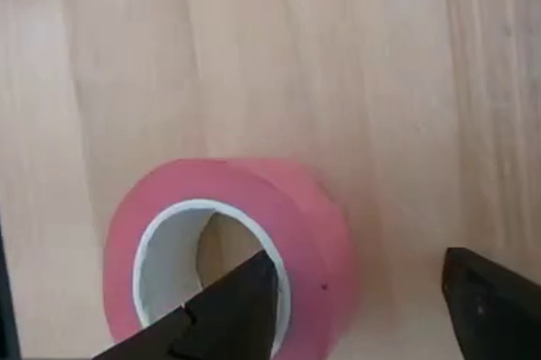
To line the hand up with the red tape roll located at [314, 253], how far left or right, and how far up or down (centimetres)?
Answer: left: 1, up: 1
